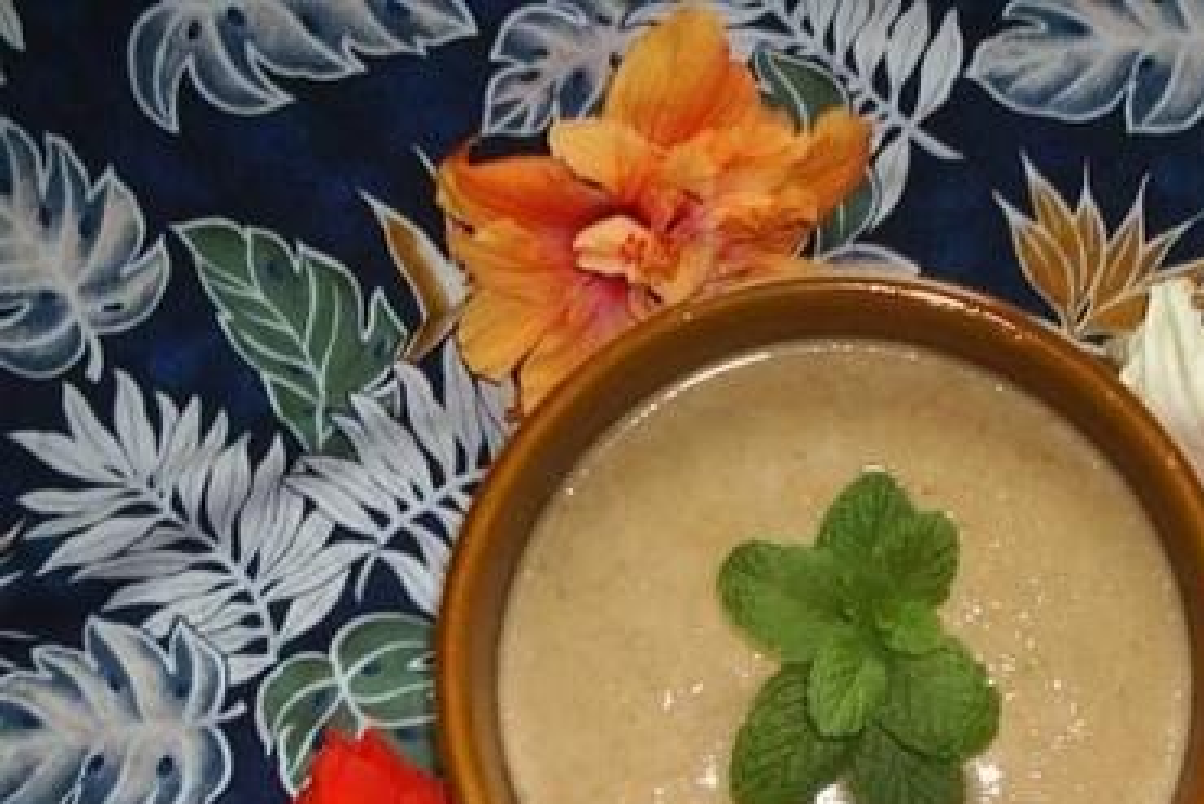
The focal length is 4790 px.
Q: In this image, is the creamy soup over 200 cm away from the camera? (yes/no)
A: No
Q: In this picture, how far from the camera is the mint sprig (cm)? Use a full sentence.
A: The image puts the mint sprig at a depth of 92 cm.
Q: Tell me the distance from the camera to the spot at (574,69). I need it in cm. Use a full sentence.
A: Measured from the camera, the spot at (574,69) is 99 cm away.
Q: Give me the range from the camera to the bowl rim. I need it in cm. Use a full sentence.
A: The bowl rim lies at roughly 94 cm from the camera.
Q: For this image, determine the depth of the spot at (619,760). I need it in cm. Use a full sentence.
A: The range from the camera to the spot at (619,760) is 95 cm.
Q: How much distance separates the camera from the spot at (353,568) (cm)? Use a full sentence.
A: The camera is separated from the spot at (353,568) by 99 cm.
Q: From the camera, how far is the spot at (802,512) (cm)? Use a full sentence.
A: The camera is separated from the spot at (802,512) by 95 cm.
